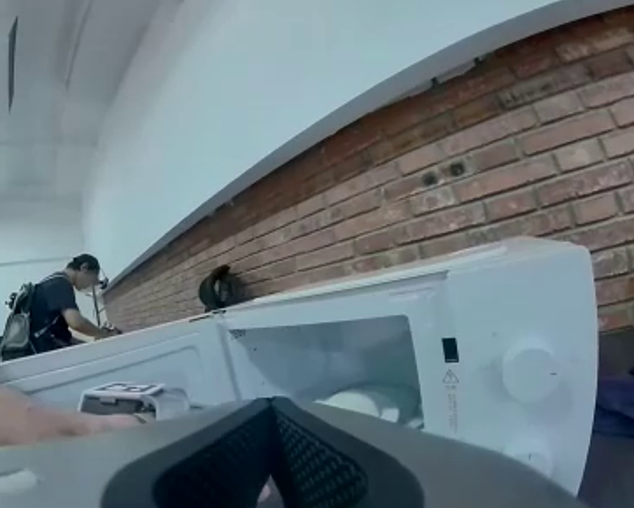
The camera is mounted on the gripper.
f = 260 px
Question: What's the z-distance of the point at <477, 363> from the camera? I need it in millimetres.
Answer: 190 mm

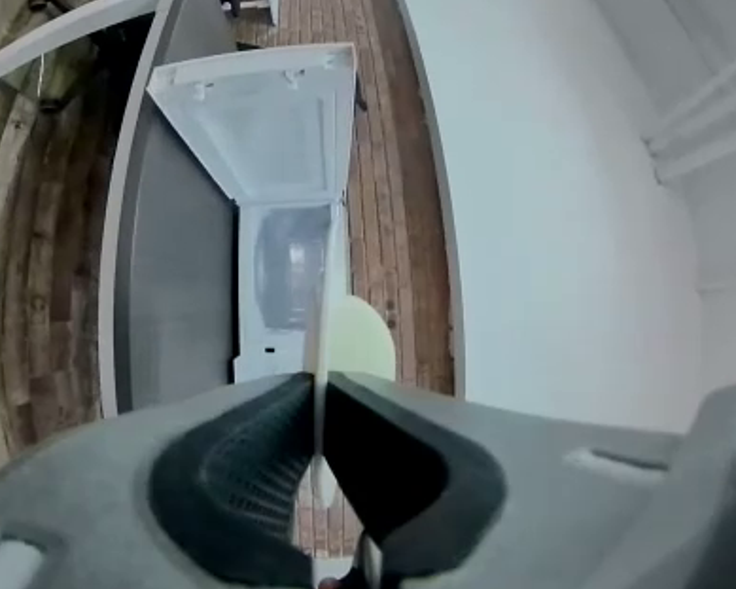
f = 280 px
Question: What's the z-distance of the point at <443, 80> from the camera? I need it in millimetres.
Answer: 1031 mm

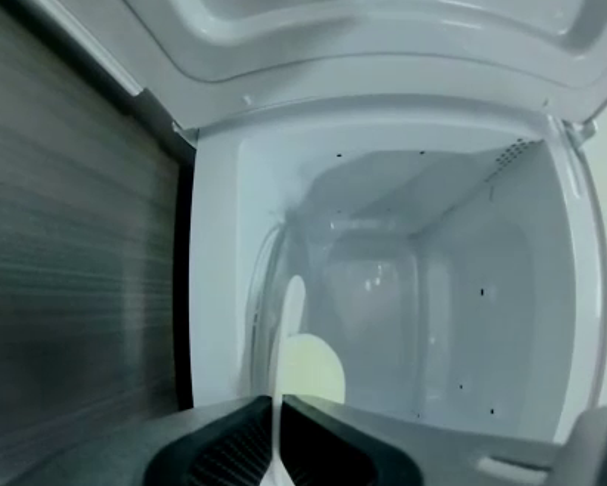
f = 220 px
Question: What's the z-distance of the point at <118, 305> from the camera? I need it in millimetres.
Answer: 78 mm

